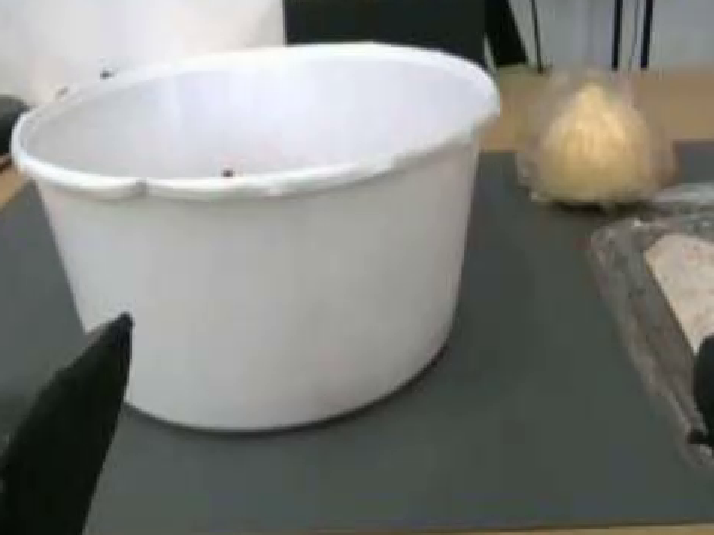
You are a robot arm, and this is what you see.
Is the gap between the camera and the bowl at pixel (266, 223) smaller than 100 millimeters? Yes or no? No
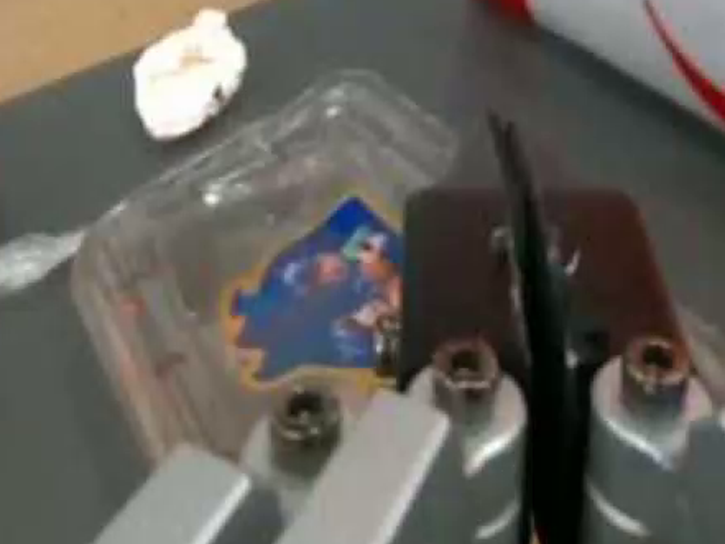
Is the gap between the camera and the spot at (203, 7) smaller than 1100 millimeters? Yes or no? Yes
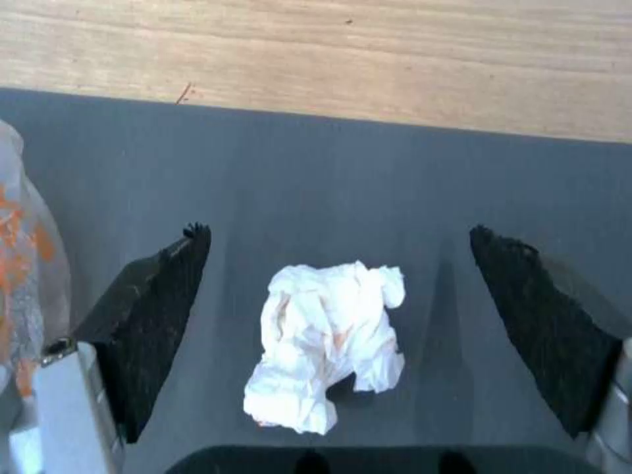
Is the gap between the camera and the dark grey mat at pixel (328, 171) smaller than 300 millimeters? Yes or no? Yes
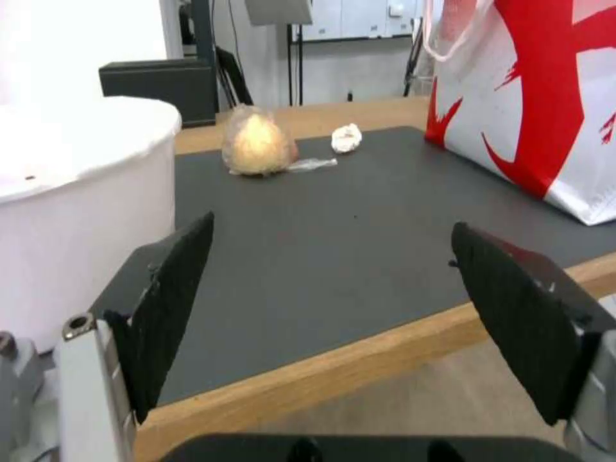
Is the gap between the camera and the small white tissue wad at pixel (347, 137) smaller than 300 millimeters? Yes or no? No
